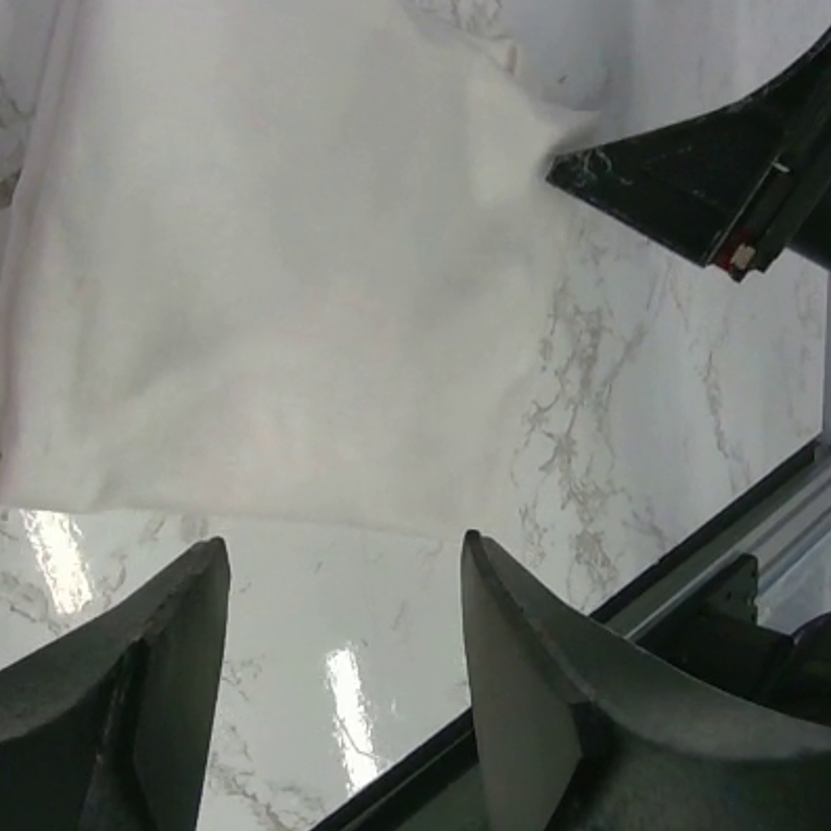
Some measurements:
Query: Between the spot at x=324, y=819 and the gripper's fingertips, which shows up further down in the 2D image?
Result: the spot at x=324, y=819
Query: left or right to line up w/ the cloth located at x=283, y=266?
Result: left
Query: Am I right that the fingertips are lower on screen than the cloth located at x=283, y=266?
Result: yes
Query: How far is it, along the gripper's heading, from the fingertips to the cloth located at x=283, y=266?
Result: 14.9 centimeters
